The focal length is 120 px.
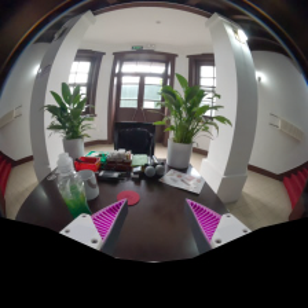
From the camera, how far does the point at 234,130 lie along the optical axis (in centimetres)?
97.0

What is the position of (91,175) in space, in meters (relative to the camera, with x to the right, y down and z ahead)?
(-0.253, 0.088, 0.428)

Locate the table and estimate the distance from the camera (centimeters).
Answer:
(151,218), 35.1 centimeters

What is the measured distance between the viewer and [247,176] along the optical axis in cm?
113.4

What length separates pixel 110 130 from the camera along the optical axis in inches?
128.18

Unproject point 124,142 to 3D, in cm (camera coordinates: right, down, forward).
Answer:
(-28.8, -10.5, 111.5)

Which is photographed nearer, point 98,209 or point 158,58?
point 98,209

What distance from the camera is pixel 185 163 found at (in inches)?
27.72

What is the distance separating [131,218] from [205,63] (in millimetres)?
3820

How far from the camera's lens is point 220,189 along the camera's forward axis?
1167mm

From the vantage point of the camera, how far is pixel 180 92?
3038mm

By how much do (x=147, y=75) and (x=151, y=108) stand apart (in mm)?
1076

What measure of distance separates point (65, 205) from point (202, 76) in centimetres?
381.8

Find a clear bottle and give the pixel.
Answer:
(66, 176)

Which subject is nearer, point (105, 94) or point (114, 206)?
point (114, 206)

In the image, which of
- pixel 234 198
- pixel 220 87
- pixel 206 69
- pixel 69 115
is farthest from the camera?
pixel 206 69

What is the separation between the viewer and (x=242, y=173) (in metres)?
1.159

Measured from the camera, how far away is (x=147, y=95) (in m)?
3.321

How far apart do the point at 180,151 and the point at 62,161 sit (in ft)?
1.934
